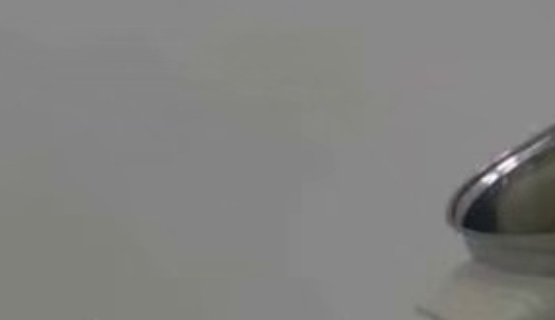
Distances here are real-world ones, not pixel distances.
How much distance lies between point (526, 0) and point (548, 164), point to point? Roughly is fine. Around 26cm, point to point.
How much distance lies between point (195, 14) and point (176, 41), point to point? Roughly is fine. Around 3cm, point to point.
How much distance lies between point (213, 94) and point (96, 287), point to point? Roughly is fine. Around 22cm, point to point.
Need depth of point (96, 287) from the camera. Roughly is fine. It's 61cm away.
